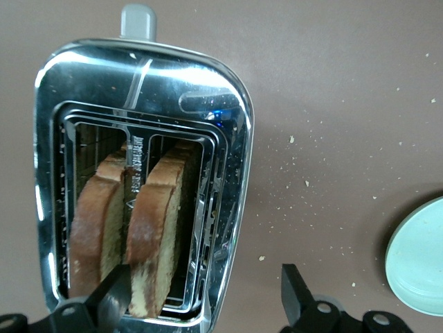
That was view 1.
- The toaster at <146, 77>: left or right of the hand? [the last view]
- left
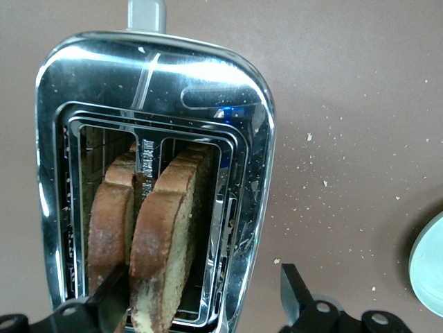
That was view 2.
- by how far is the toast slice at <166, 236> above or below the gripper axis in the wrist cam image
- 3.2 centimeters up
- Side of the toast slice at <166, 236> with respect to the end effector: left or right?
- left
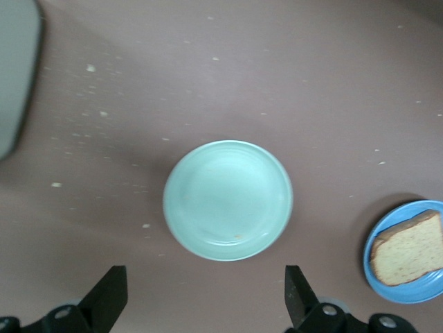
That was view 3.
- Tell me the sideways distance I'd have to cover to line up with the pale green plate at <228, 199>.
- 1.7 centimeters right
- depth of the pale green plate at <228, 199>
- 44.0 centimeters
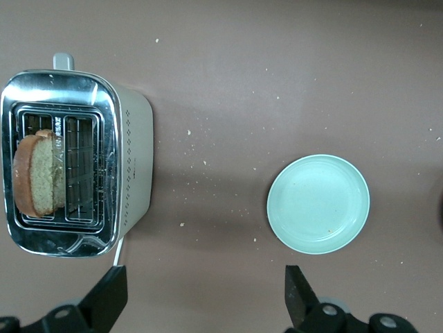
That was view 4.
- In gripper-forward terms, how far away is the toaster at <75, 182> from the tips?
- 20.4 centimeters
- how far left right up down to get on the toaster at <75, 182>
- 19.4 centimeters left and 2.7 centimeters up
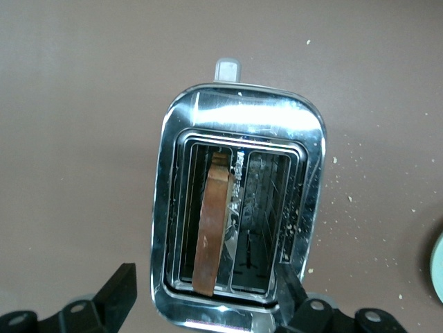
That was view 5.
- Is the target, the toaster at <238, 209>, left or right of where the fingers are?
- right
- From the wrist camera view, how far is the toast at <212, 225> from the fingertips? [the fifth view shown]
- 4.3 centimeters
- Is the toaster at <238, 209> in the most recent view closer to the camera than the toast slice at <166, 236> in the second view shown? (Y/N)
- N
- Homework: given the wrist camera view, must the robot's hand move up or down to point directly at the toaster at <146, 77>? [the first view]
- up
